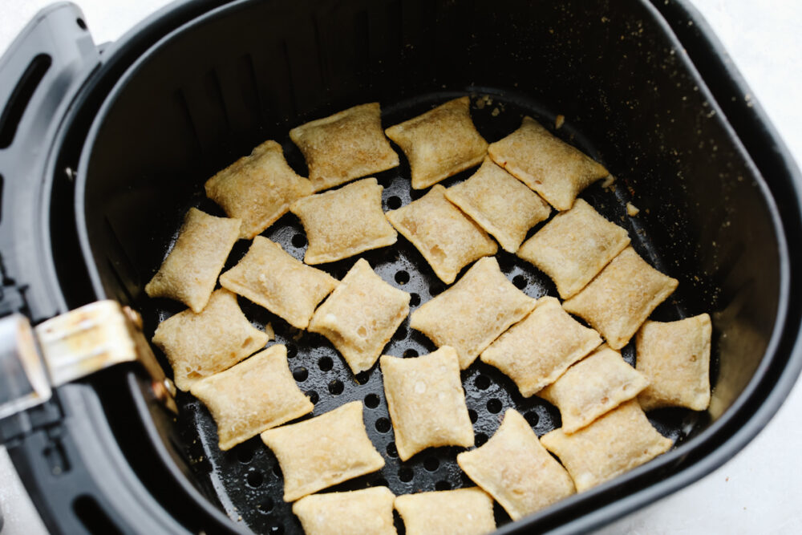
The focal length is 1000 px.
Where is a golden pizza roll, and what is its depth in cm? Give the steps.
Position in the image: (608, 446)
Endpoints: (560, 459), (659, 433)
Size in pixels = sqrt((659 - 560)^2 + (459 - 433)^2) = 102 px
Physical size ≈ 3.5 cm
Distance = focal length * physical size / size in pixels = 1000 * 3.5 / 102 = 34.3 cm
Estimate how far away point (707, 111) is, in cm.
31.6
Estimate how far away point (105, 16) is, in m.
0.414
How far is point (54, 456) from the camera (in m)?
0.267
